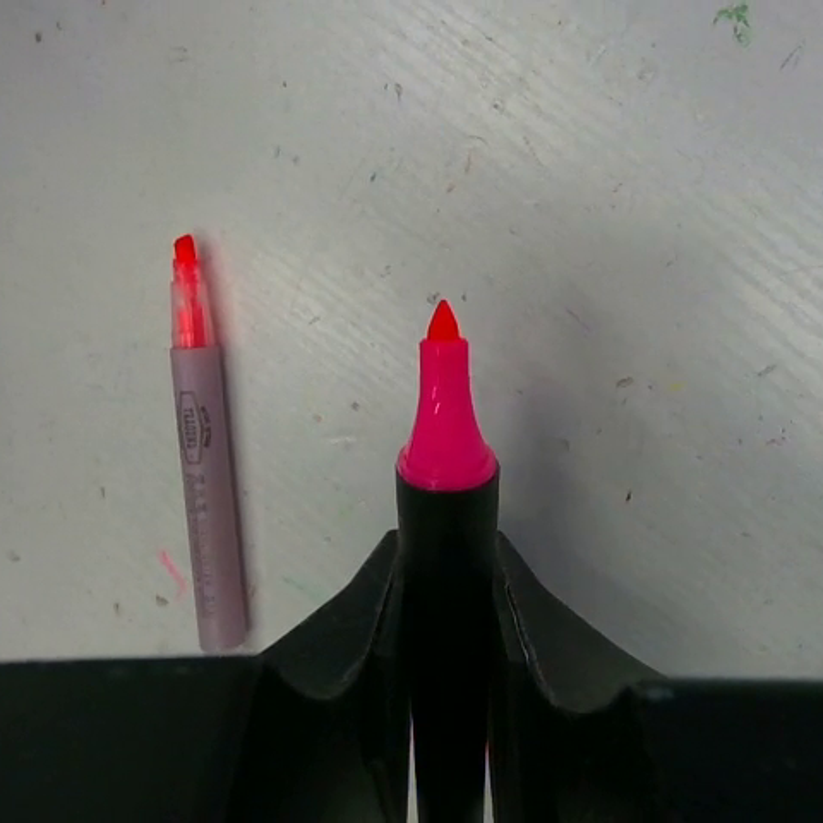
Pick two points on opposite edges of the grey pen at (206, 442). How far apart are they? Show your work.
Physical span ≈ 1.1 cm
Edges: (180, 445), (228, 440)
Span in the image = √((228 - 180)² + (445 - 440)²) = 48 px
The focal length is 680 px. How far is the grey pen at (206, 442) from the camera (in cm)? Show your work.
Depth = focal length · physical span / span in the image = 680 · 1.1 / 48 = 15.6 cm
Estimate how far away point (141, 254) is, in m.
0.164
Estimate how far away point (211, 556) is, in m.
0.164
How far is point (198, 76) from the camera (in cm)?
15.3
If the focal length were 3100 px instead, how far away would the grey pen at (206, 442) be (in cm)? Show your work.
Depth = focal length · physical span / span in the image = 3100 · 1.1 / 48 = 71.0 cm
